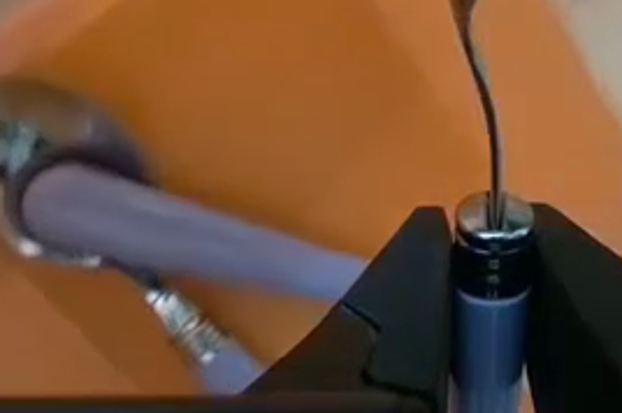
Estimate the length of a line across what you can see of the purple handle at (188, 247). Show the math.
Actual span ≈ 1.6 cm
Edges: (182, 275), (199, 205)
Span in pixels = √((199 - 182)² + (275 - 205)²) = 72 px
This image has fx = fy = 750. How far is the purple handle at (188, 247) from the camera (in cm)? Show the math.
Depth = focal length · actual span / span in pixels = 750 · 1.6 / 72 = 16.7 cm
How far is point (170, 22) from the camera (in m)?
0.18
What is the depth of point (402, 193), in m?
0.21
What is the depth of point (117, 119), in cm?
17.5
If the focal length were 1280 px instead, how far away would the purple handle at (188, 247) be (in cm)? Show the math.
Depth = focal length · actual span / span in pixels = 1280 · 1.6 / 72 = 28.4 cm
